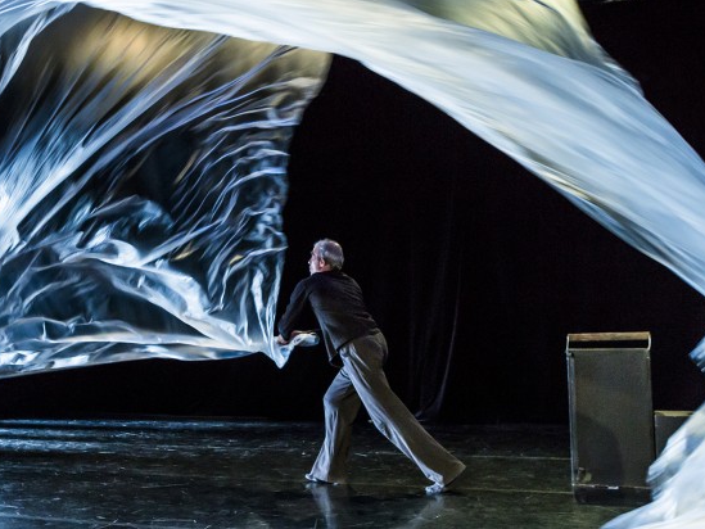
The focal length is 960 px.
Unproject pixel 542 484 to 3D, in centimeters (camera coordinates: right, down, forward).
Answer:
(124, 144, 630)

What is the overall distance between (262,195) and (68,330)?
5.28 ft

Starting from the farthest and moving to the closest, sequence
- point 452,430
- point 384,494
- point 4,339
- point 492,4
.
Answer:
1. point 452,430
2. point 384,494
3. point 4,339
4. point 492,4

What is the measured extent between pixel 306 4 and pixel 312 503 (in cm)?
333

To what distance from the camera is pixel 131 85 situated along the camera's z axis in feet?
16.3

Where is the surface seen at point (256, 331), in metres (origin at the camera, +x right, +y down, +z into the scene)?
(-0.53, 0.37, 5.27)

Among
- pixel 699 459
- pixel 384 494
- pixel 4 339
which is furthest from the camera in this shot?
pixel 384 494

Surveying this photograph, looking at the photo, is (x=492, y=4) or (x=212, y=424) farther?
(x=212, y=424)

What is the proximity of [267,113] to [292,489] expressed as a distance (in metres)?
2.39

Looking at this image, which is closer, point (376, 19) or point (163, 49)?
point (376, 19)

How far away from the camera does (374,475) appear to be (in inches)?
263

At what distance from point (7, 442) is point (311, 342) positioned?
4983 millimetres

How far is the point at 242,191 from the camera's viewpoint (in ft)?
19.5

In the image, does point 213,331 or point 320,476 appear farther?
point 320,476

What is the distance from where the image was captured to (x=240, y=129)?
587 cm

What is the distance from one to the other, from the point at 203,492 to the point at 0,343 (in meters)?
1.84

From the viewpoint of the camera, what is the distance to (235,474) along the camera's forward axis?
685 cm

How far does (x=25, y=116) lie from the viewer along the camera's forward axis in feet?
16.1

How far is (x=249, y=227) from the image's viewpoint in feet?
19.3

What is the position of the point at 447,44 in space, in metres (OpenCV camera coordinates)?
(0.28, -0.65, 2.85)

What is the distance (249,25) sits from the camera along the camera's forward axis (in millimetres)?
3194

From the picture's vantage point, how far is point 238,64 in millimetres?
5553

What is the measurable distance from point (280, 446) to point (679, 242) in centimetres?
640
